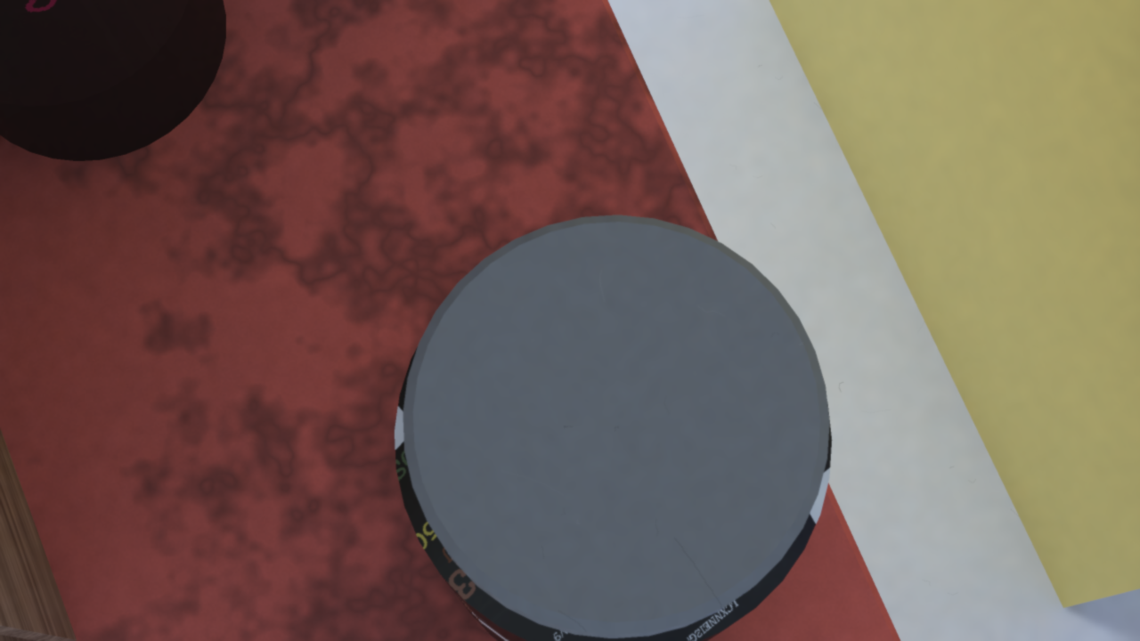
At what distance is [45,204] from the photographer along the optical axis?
1.433ft

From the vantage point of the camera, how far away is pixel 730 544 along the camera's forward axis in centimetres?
28.2

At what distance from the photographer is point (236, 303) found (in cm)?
43.0

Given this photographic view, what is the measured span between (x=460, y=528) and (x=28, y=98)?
0.608 ft

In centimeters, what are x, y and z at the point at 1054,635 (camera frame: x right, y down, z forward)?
(38.0, 24.7, 126.1)

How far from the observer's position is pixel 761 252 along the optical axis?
133.8cm

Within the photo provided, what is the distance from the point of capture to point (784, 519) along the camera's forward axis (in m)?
0.28

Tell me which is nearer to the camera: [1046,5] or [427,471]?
[427,471]

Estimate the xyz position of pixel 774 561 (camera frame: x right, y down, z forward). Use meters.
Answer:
(0.036, 0.042, 0.283)

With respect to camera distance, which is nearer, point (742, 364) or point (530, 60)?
point (742, 364)

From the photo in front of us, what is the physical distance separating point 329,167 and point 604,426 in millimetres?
180

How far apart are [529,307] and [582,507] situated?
1.49 inches

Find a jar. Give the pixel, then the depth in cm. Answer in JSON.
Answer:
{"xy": [613, 435], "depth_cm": 28.7}

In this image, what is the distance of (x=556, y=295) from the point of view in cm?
29.3

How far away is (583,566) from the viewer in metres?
0.28

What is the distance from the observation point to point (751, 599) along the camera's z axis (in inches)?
11.72

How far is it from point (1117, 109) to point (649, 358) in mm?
652

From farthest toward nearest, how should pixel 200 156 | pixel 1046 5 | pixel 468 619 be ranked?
pixel 1046 5 → pixel 200 156 → pixel 468 619
